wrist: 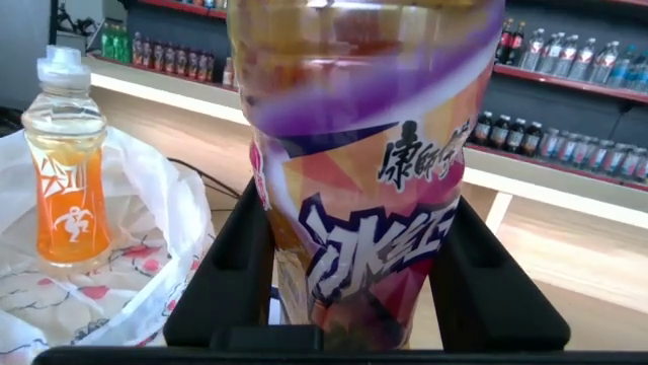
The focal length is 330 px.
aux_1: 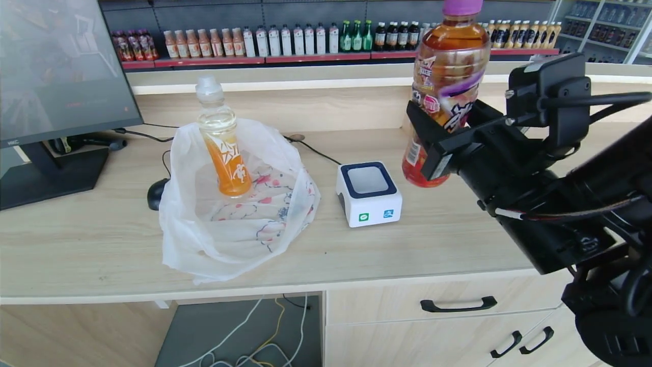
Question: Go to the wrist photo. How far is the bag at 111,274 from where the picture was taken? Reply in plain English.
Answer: It's roughly 36.0 centimeters from the lens.

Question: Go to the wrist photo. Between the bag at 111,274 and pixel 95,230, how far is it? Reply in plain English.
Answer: Estimated: 5.1 centimeters.

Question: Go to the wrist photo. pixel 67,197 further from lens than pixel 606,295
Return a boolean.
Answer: False

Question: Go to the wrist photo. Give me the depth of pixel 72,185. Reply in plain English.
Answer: Its depth is about 32.0 centimeters.

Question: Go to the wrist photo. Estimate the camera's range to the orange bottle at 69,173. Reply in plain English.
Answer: The depth is 31.5 centimeters.

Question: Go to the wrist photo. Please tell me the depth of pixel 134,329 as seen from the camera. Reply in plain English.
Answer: Around 28.9 centimeters.

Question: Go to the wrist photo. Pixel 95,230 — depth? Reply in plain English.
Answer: That's 35.4 centimeters.

